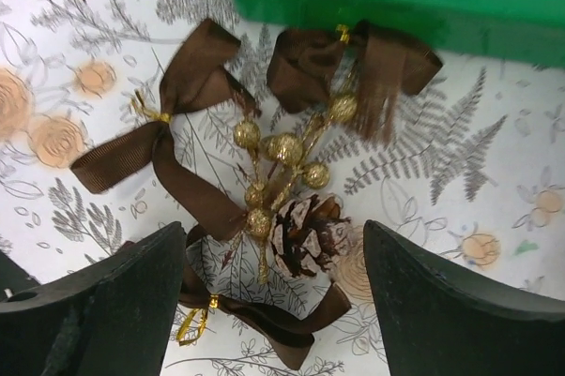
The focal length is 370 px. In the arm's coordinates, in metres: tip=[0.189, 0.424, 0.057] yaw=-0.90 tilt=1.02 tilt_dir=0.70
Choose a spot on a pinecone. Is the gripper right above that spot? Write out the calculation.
Pinecone: at (301, 233)
Spot straight below the gripper: (275, 233)
Gap right in the picture ≈ 0.012 m
Gap up in the picture ≈ -0.001 m
Picture right, in the arm's axes = (cos(yaw), sin(yaw)) = (cos(-0.90), sin(-0.90)) = (0.622, -0.783)
Picture up, in the arm's axes = (-sin(yaw), cos(yaw)) = (0.783, 0.622)
Move = gap right × picture right + gap up × picture up = 0.012 × (0.622, -0.783) + (-0.001) × (0.783, 0.622) = (0.007, -0.010) m
New position = tip + move = (0.189, 0.424) + (0.007, -0.010) = (0.196, 0.414) m
Length of the move = √(0.007² + (-0.010)²) = 0.012 m
Lined up (within 0.02 m)? 0.012 < 0.02, so yes
